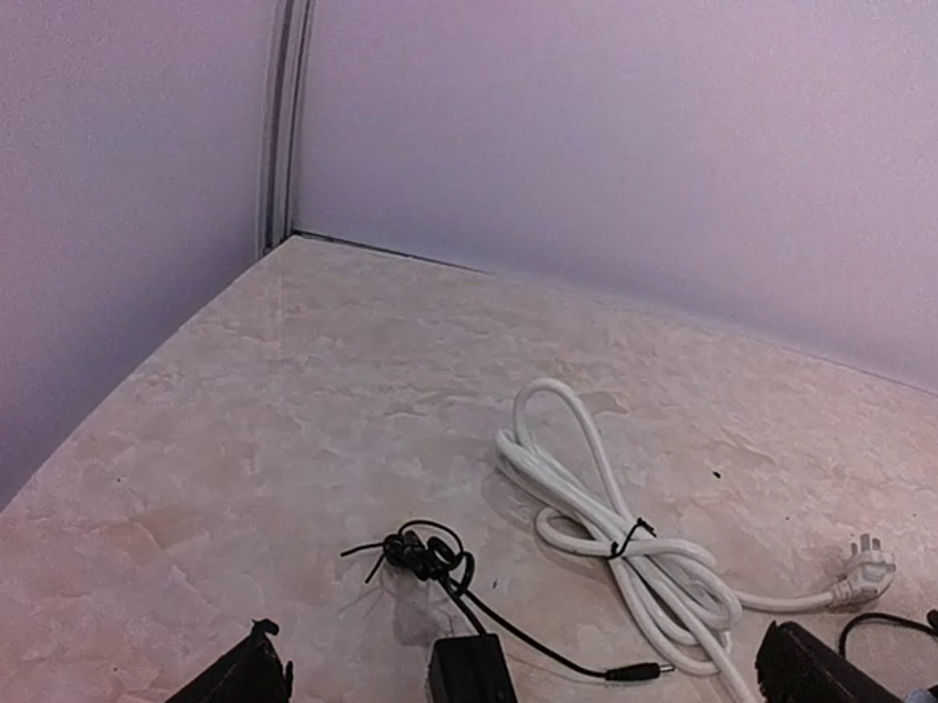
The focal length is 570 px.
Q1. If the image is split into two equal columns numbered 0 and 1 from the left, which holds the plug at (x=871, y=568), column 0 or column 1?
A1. Column 1.

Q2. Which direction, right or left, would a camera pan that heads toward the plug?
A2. Right.

